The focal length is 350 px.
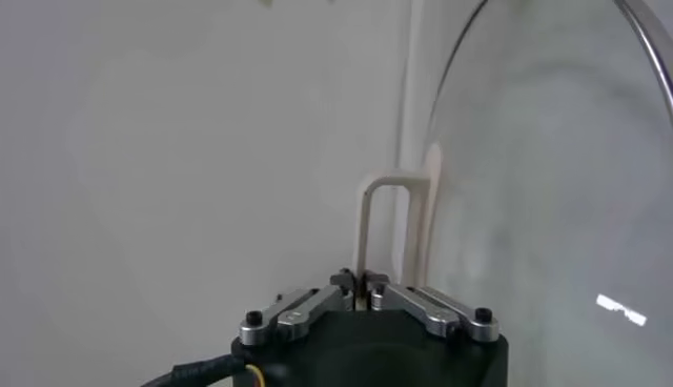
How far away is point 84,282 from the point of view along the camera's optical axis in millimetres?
670

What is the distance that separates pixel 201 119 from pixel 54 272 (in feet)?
1.404

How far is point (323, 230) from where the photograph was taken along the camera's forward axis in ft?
2.111

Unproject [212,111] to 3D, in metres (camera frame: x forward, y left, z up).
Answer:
(0.594, 0.219, 0.146)

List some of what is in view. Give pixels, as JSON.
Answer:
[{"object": "glass dome", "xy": [547, 188]}]

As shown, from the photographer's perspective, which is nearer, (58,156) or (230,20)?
(230,20)

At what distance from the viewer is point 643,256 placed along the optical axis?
0.468 feet

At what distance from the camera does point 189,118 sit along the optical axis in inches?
23.47

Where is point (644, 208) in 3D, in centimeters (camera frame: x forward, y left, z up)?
(14.2, -12.7, -0.5)

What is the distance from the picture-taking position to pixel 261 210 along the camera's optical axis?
2.086 feet

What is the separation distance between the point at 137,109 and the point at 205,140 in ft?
0.414

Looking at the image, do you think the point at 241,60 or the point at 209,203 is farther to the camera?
the point at 209,203

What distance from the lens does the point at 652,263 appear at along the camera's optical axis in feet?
0.454

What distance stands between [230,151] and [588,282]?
55.5 centimetres

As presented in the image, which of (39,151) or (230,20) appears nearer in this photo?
(230,20)

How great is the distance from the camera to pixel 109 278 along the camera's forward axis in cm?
66.9

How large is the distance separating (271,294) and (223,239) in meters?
0.144

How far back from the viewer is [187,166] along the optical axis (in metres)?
0.617
